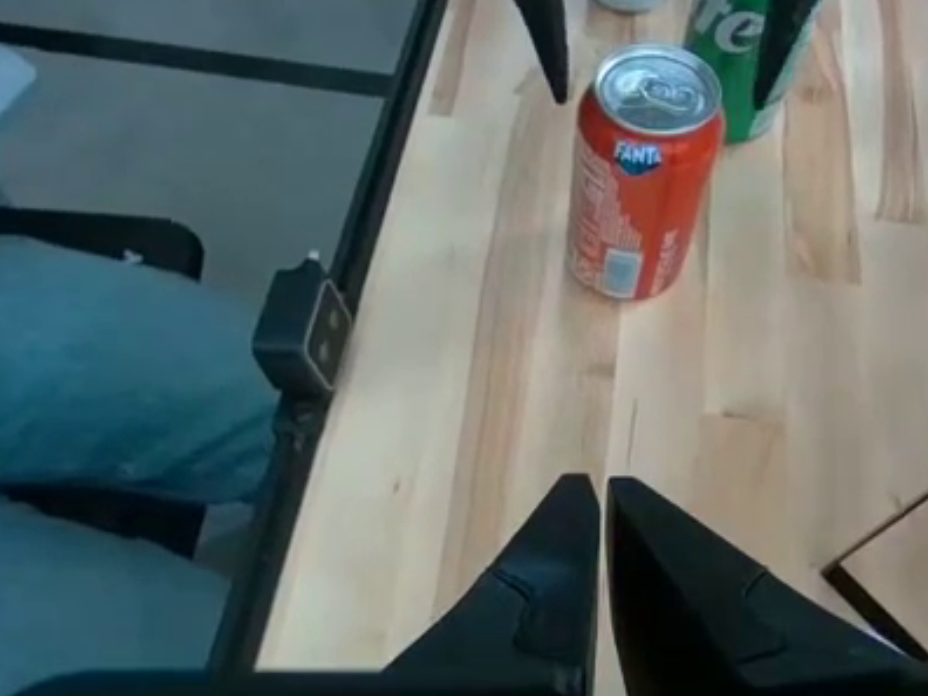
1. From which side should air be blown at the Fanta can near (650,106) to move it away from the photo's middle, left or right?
left
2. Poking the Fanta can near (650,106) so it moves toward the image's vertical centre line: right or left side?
right
